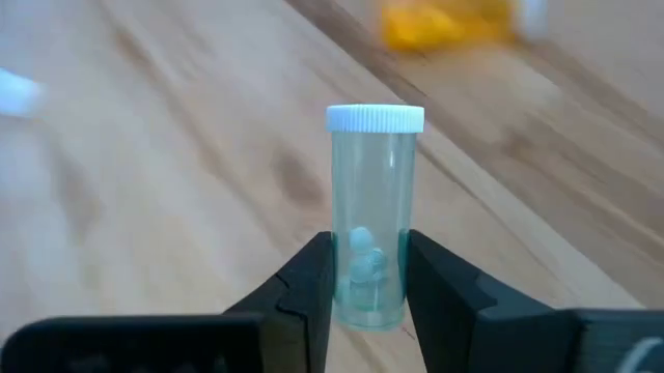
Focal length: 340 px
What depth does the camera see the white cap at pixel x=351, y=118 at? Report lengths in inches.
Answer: 3.4 in
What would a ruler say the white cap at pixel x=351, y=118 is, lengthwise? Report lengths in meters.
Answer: 0.026 m
